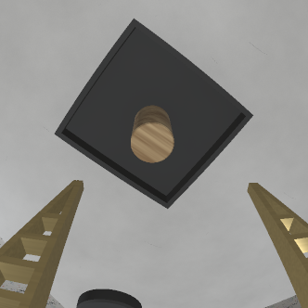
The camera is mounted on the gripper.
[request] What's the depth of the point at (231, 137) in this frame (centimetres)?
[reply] 20.6
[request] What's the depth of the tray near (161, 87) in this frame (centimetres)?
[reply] 20.1
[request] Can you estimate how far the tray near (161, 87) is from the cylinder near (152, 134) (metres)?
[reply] 0.051
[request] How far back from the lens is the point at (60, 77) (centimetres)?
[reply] 19.9
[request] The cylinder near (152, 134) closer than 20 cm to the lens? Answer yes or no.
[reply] Yes.
